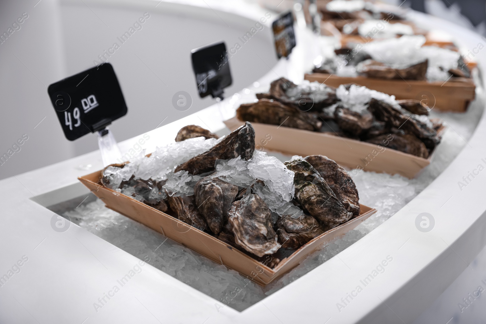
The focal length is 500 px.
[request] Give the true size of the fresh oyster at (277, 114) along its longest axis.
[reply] Around 12 cm
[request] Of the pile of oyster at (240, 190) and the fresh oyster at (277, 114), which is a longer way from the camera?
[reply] The fresh oyster
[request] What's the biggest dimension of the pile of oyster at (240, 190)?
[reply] Around 26 cm
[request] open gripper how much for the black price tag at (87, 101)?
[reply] Around 9 cm
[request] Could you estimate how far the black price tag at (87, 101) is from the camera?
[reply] Around 64 cm
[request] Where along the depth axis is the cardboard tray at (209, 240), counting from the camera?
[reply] Around 47 cm
